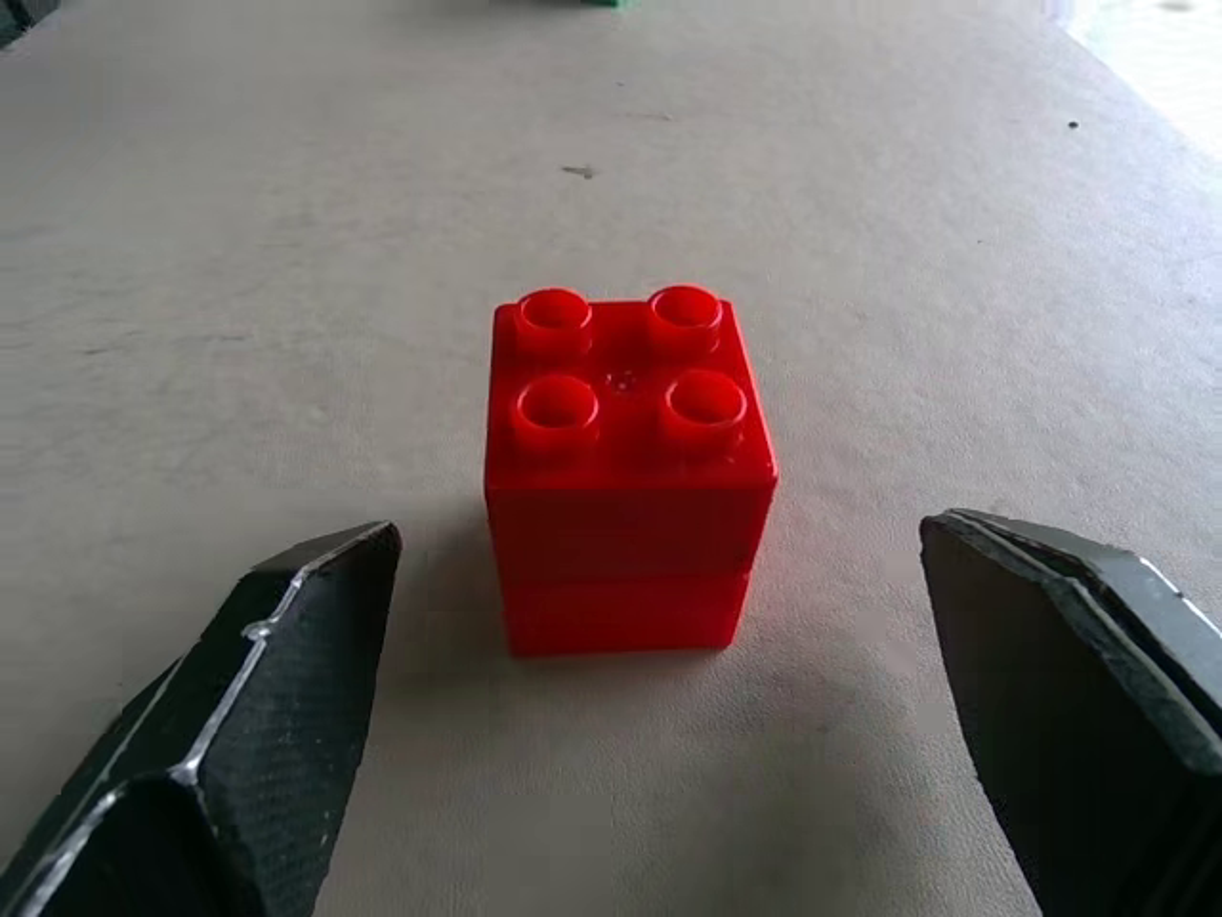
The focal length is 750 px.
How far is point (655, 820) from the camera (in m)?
0.09
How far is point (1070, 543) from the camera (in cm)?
7.7
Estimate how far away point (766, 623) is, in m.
0.11
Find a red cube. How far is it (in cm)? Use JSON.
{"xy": [629, 465], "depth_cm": 8.4}
